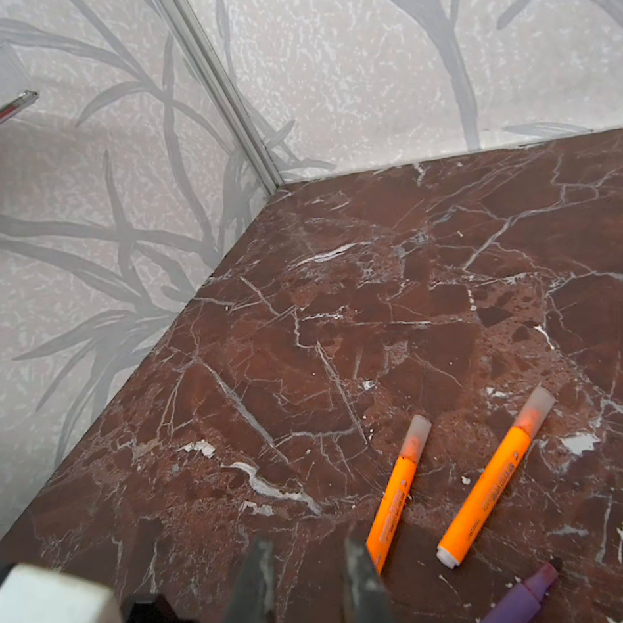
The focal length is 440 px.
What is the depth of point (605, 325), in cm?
34.5
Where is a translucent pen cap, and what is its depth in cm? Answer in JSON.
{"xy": [416, 436], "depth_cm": 34.5}
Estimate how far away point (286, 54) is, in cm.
68.8
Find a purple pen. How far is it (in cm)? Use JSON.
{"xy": [517, 608], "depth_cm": 24.5}
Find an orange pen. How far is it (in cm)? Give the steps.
Position in the image: (469, 521)
Opposite edges: (443, 563), (547, 390)
Apparent size = √((547 − 443)² + (563 − 390)²) = 202 px
True size ≈ 13.4 cm
Depth = focal length × true size ÷ apparent size = 440 × 13.4 ÷ 202 = 29.2 cm
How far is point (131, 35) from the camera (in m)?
0.676
